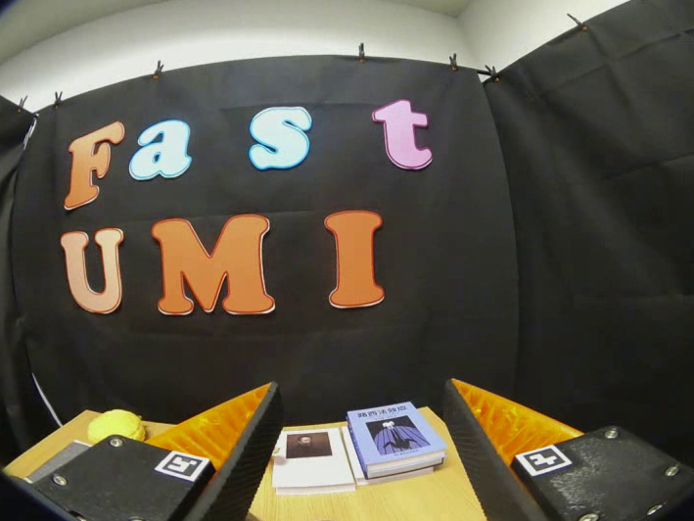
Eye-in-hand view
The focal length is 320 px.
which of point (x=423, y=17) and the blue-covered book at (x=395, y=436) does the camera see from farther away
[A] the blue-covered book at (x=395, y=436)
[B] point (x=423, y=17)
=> [B]
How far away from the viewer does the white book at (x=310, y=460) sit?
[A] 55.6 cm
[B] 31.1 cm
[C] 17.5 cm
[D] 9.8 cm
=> [A]
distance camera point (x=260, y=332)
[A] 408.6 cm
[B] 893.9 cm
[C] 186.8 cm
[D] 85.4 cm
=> [D]
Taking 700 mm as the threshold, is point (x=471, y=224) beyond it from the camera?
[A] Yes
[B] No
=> [A]
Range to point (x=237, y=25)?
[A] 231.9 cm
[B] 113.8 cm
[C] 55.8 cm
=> [B]
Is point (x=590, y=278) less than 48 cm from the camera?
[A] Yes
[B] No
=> [B]
